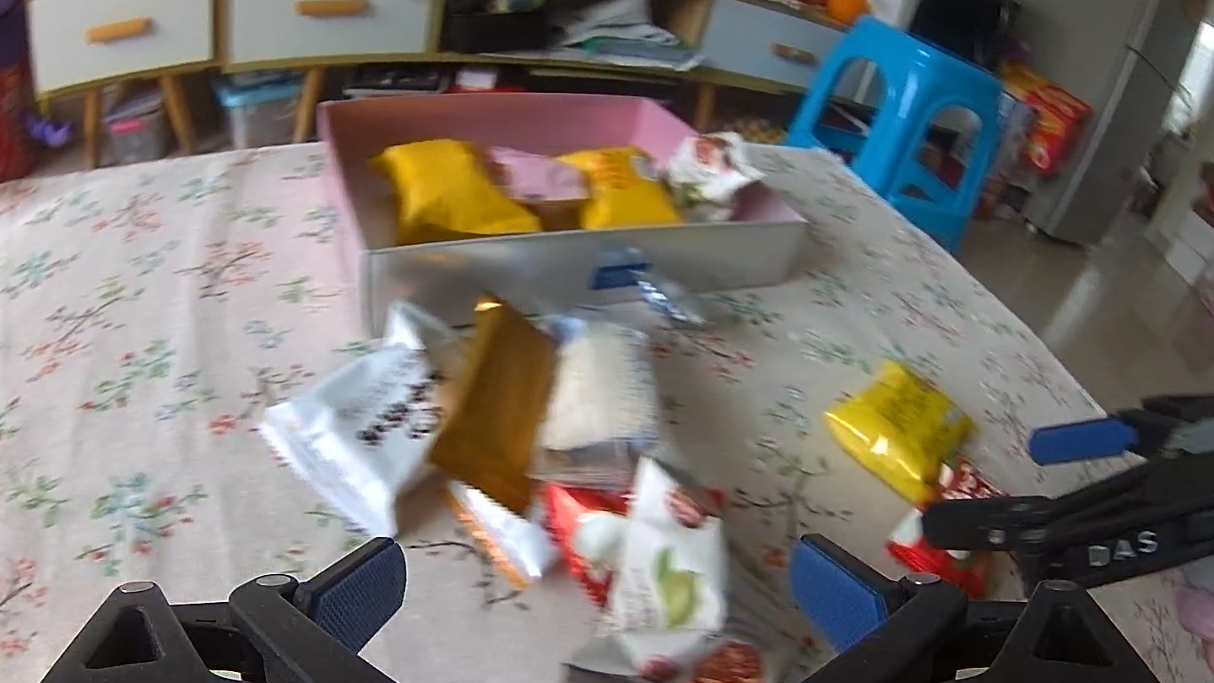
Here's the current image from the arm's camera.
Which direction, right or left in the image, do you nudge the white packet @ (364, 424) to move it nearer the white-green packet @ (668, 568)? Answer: Right.
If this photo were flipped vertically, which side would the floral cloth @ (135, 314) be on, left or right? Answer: Left.
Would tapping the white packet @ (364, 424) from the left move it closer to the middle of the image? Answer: Yes.
